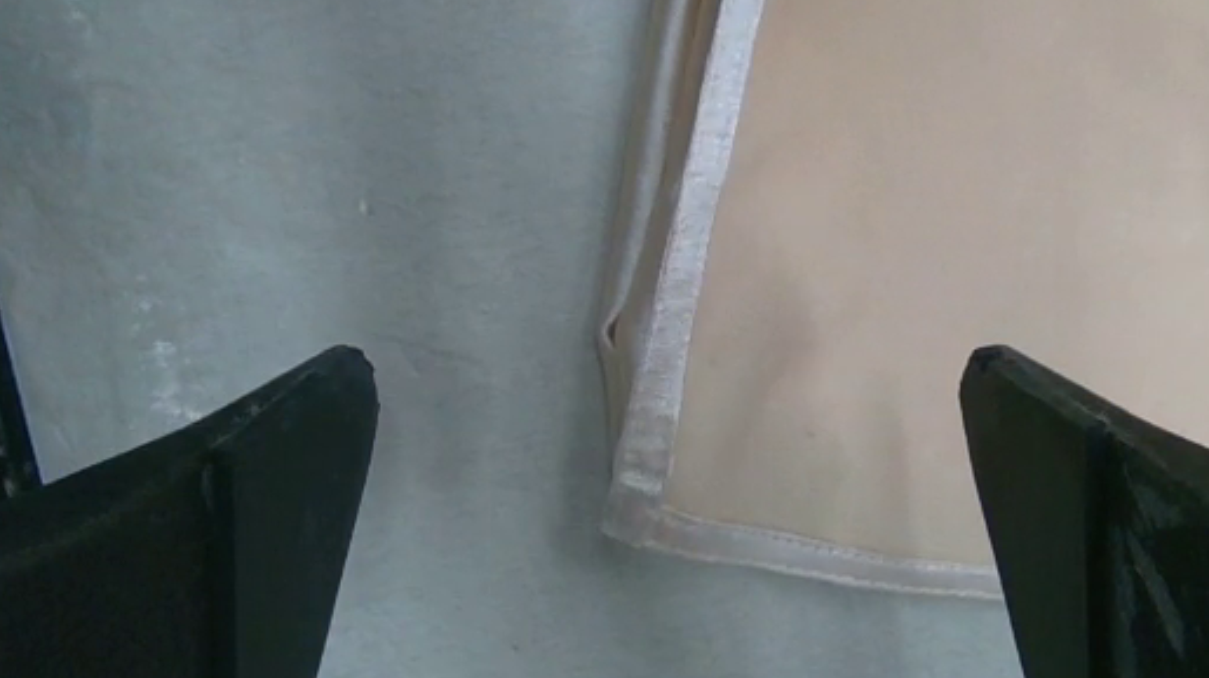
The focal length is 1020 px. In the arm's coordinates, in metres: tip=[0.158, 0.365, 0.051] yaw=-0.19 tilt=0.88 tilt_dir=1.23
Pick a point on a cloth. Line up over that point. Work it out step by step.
Cloth: at (1153, 92)
Where the gripper would land: (630, 334)
Offset right in the image ~ 0.108 m
Offset up in the image ~ 0.048 m
Image right, in the arm's axes = (cos(yaw), sin(yaw)) = (cos(-0.19), sin(-0.19)) = (0.982, -0.189)
Image up, in the arm's axes = (-sin(yaw), cos(yaw)) = (0.189, 0.982)
Move = offset right * image right + offset up * image up = 0.108 * (0.982, -0.189) + 0.048 * (0.189, 0.982) = (0.115, 0.027) m
New position = tip + move = (0.158, 0.365) + (0.115, 0.027) = (0.273, 0.392) m
Distance to move = sqrt(0.115**2 + 0.027**2) = 0.118 m
Lined up before the move (within 0.02 m)? 0.118 >= 0.02, so no
